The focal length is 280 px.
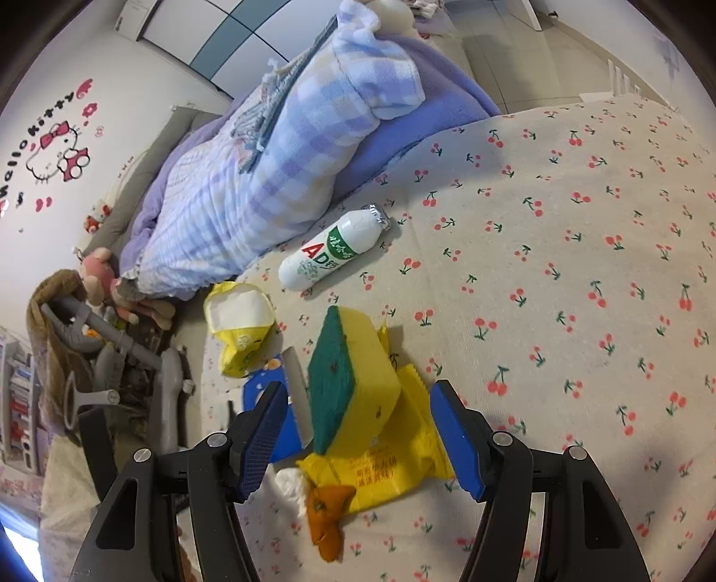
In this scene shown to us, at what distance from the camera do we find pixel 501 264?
168 mm

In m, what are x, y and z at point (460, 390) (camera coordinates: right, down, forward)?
(0.062, 0.046, 0.157)

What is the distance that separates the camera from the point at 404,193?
9.29 inches

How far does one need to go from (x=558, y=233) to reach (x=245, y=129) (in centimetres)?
36.8

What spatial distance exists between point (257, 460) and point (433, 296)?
155 mm

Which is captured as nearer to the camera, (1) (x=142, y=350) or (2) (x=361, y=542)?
(2) (x=361, y=542)

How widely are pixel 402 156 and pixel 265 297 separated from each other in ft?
0.708

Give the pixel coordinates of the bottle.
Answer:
(331, 251)

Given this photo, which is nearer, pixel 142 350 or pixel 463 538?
pixel 463 538

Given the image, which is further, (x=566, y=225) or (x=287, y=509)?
(x=287, y=509)

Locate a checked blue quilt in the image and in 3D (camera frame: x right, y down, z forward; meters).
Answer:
(269, 179), at (-0.087, -0.129, 0.231)

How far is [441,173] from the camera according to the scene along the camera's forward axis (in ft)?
0.708

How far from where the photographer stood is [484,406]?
14.6 centimetres

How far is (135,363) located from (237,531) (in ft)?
6.526

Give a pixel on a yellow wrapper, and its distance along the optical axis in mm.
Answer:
(385, 470), 156 mm

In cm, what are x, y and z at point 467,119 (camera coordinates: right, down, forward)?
(9.9, -18.0, 19.3)

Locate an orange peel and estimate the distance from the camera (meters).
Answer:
(329, 519), 0.155 meters

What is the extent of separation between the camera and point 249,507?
0.224 m

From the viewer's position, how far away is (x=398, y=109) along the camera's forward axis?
0.568 feet

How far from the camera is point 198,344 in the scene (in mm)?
1178

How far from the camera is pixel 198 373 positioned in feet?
3.558
